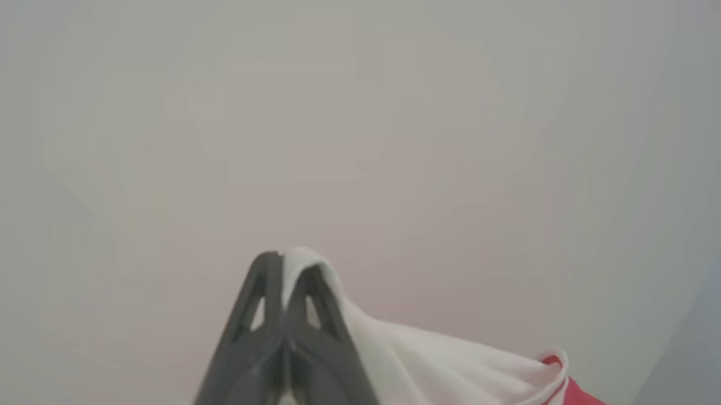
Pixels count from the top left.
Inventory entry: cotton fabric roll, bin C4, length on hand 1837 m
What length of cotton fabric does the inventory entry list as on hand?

1837 m

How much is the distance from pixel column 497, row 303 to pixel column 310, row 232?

Around 16.8 centimeters, point to point.

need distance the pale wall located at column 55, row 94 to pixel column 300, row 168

It's about 12.9 centimeters.

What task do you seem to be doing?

Holding up a piece of white and red fabric with the gripper.

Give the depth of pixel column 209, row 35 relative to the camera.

Its depth is about 23.1 centimeters.

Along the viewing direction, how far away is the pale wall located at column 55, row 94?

20.7 centimeters.

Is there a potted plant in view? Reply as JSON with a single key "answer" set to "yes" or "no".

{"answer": "no"}

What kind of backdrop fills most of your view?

A plain pale wall

